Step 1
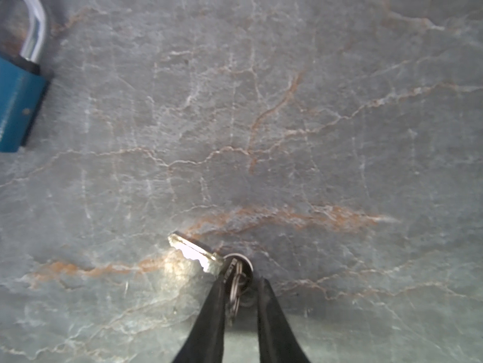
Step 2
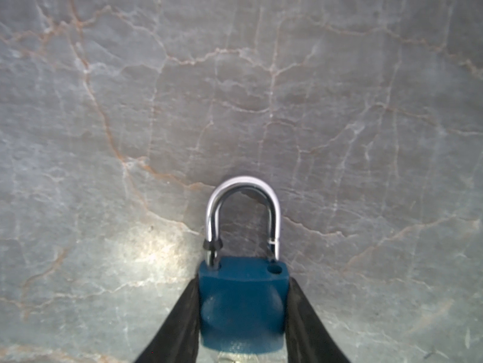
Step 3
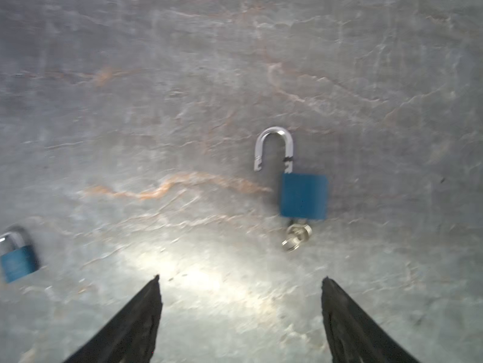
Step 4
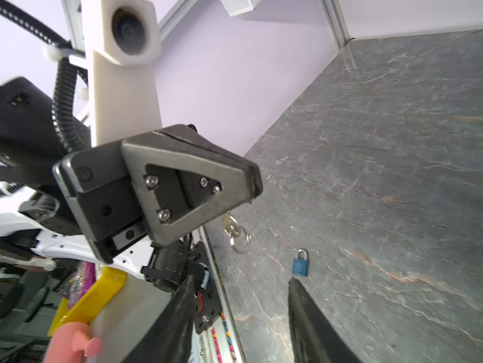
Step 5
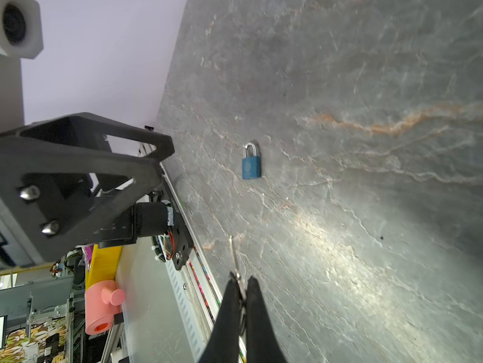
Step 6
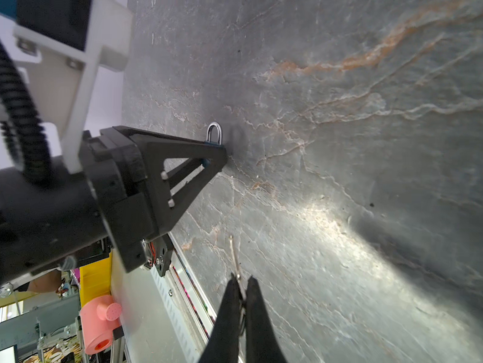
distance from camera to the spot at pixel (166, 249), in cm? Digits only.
32.0
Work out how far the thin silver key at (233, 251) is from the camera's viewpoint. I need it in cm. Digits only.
20.2
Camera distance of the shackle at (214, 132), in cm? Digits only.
21.4
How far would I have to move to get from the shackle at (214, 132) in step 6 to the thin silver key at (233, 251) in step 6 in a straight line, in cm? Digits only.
11.6
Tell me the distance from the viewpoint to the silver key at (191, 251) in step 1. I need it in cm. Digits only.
9.8
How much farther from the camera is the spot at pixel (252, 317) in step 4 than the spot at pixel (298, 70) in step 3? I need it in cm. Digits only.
19.9
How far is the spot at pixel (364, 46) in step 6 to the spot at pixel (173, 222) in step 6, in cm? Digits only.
16.1
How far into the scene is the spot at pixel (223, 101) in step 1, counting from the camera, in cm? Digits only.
9.0
